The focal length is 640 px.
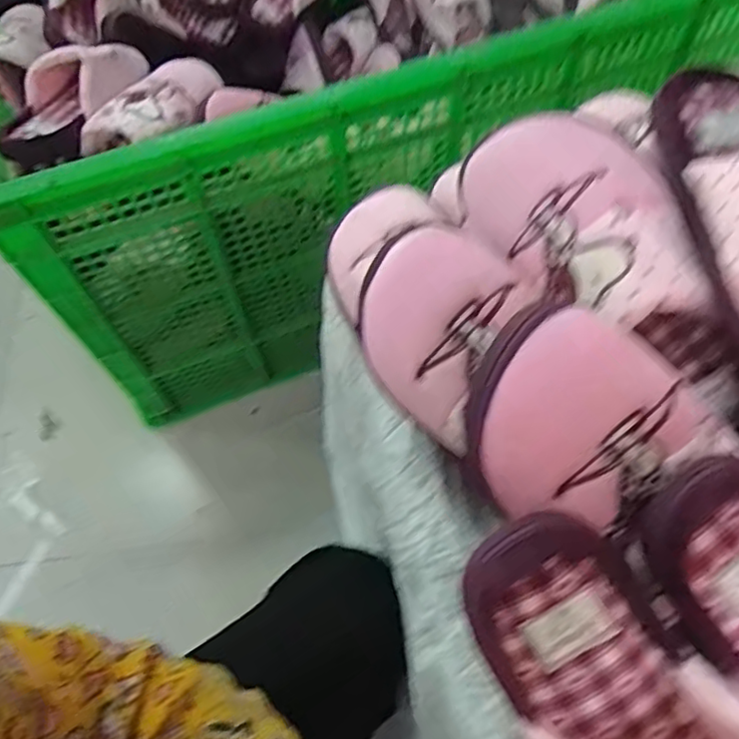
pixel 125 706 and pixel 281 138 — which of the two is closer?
pixel 125 706

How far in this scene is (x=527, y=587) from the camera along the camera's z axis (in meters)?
0.282

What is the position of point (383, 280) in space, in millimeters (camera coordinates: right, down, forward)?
(8, -52, 360)

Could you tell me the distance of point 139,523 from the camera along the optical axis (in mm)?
942

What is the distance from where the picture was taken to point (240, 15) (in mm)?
899

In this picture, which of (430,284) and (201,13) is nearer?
(430,284)

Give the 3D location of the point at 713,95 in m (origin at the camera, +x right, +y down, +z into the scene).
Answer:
(0.212, -0.171, 0.389)

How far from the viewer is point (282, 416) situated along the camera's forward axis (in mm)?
999

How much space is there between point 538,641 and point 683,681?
6.3cm

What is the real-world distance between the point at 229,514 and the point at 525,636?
2.375 ft

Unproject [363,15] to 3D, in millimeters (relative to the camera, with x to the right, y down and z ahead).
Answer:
(-10, -576, 997)

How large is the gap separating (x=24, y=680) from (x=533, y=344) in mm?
257

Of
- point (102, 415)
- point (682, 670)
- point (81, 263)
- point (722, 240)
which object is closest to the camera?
point (682, 670)

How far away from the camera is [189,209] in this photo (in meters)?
0.661

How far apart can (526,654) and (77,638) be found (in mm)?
206

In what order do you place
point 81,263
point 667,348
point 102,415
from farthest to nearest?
point 102,415 > point 81,263 > point 667,348

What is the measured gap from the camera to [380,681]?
533 mm

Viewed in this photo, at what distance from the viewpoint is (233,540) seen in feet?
3.096

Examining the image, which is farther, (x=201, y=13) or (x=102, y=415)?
(x=102, y=415)

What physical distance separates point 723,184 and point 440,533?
0.840 feet

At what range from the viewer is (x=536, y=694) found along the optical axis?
0.295 m

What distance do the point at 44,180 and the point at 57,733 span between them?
446 millimetres

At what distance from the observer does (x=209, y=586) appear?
3.024 feet
